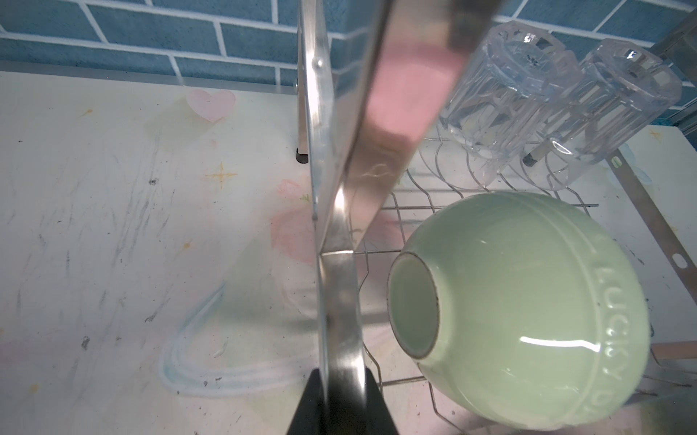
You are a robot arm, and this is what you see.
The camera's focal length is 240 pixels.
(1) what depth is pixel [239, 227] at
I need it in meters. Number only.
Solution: 0.233
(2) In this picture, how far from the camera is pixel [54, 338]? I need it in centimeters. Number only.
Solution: 17.9
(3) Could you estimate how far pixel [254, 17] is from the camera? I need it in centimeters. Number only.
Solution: 26.9
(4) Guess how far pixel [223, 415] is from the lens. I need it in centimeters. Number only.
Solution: 17.8
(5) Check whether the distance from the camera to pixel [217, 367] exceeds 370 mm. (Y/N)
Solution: N
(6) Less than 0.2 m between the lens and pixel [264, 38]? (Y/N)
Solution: N
